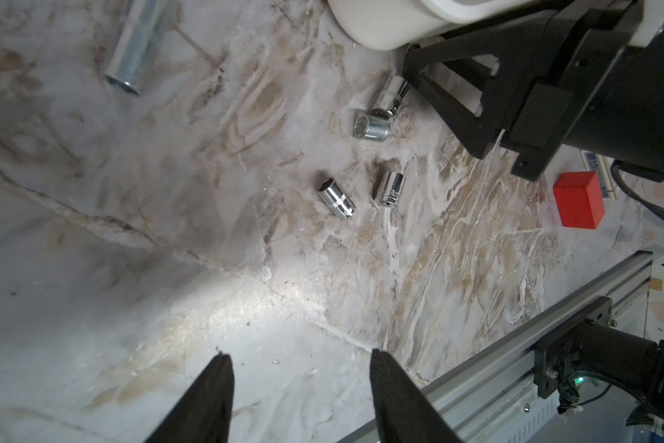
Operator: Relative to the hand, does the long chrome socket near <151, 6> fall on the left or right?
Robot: left
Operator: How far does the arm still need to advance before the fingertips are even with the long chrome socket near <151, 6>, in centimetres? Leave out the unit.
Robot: 7.8
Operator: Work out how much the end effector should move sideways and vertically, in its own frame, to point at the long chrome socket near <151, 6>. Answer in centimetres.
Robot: left: 6.5; up: 11.2
